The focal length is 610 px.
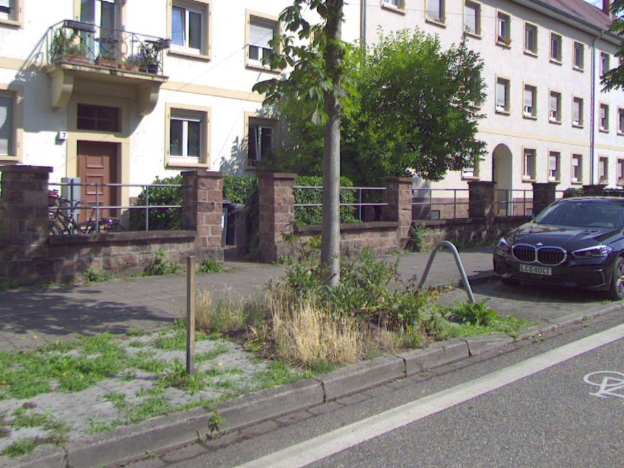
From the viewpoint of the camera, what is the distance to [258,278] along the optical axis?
943cm

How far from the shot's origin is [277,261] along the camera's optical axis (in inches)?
435

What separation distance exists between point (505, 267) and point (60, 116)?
34.1 feet

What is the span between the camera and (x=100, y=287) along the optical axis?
320 inches

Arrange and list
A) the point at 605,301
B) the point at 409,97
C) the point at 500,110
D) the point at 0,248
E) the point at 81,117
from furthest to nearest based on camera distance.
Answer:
the point at 500,110, the point at 409,97, the point at 81,117, the point at 605,301, the point at 0,248

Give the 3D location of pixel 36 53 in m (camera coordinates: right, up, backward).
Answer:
(-6.42, 4.03, -13.56)

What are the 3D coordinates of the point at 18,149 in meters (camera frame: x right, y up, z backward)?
(-6.72, 1.85, -13.44)

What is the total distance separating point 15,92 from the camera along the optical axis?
13.3 meters

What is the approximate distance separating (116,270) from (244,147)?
9.65m

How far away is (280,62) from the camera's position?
592 cm

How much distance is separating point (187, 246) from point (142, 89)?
7.03 m

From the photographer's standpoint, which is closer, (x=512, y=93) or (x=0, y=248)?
(x=0, y=248)

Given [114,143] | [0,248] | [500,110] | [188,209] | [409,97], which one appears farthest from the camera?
[500,110]

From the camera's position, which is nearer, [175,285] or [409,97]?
[175,285]

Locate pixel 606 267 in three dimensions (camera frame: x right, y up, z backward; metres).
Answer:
(4.06, -0.44, -8.90)

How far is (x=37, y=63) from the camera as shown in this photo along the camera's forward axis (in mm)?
13559

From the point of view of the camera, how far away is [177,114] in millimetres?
16465

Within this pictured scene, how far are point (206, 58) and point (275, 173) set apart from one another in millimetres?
7380

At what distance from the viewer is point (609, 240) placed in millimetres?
9161

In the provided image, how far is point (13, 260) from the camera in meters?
7.82

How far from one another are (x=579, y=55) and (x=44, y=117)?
30214mm

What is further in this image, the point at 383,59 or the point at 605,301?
the point at 383,59

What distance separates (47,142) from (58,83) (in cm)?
138
